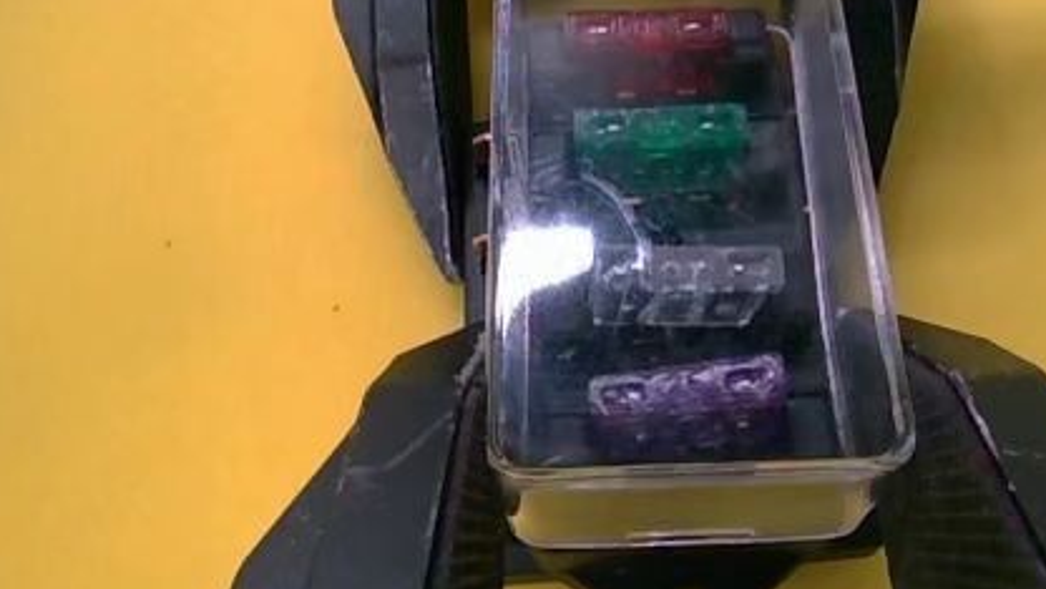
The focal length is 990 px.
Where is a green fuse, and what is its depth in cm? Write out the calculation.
Location: (634, 147)
Endpoints: (577, 151), (748, 146)
Size in the image = sqrt((748 - 577)^2 + (151 - 146)^2) = 171 px
Physical size ≈ 1.9 cm
Distance from the camera = focal length * physical size / size in the image = 990 * 1.9 / 171 = 11.0 cm
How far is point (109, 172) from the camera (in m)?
0.156
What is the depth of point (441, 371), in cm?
8.2
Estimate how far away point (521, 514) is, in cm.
8.6
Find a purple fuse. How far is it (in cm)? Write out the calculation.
Location: (702, 411)
Endpoints: (594, 425), (786, 398)
Size in the image = sqrt((786 - 594)^2 + (425 - 398)^2) = 194 px
Physical size ≈ 1.8 cm
Distance from the camera = focal length * physical size / size in the image = 990 * 1.8 / 194 = 9.2 cm
